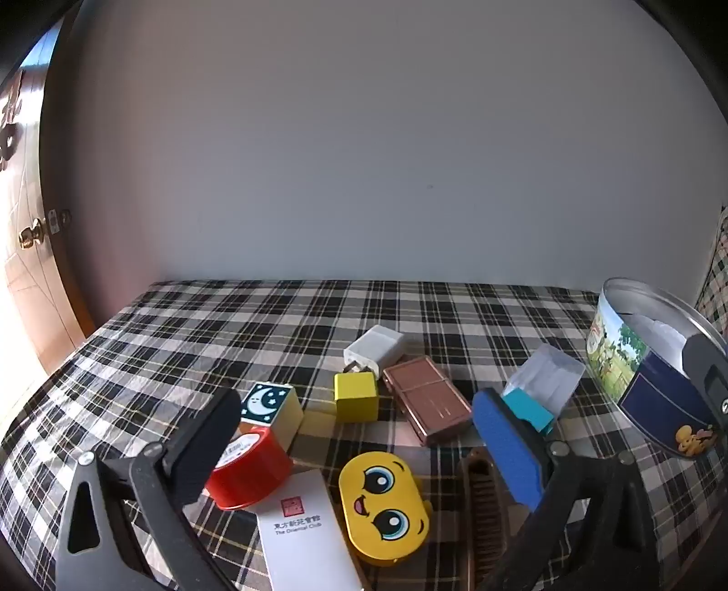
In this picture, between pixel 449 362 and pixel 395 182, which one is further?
pixel 395 182

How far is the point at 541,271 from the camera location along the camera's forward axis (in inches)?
14.16

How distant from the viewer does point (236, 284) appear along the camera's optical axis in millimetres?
415

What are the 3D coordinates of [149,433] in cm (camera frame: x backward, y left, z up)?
(-17.0, 17.2, -10.3)

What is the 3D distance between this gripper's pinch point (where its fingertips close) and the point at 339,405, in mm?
60

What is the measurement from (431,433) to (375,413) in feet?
0.14

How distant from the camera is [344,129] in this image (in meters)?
0.31

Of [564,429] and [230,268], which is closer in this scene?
[564,429]

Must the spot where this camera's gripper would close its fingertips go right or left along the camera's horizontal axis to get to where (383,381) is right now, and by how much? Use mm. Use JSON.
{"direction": "right", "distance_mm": 24}

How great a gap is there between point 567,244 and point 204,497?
0.52m

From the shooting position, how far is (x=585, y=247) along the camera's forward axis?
0.32m

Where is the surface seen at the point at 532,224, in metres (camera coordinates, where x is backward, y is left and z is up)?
(-0.328, -0.254, 0.125)

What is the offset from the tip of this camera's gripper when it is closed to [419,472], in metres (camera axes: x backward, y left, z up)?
(-0.022, -0.041, -0.068)

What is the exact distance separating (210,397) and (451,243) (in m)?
0.35

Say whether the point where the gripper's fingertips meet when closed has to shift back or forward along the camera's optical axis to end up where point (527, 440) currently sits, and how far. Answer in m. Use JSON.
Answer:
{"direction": "back", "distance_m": 0.063}

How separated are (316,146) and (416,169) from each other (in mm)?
135

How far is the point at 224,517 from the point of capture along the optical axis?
12.2 cm

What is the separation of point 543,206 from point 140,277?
0.75 metres

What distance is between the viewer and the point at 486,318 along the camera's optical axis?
303 millimetres

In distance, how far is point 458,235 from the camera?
1.173 ft

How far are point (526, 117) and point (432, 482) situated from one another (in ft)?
1.38

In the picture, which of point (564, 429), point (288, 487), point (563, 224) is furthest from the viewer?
point (563, 224)

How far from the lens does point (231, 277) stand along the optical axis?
0.43 meters

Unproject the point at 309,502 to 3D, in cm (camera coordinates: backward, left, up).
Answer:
(-11.6, 2.3, -9.7)

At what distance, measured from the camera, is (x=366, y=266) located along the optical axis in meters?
0.40

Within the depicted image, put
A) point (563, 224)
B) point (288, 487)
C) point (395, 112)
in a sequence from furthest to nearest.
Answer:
point (563, 224), point (395, 112), point (288, 487)

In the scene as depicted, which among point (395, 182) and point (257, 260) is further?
point (257, 260)
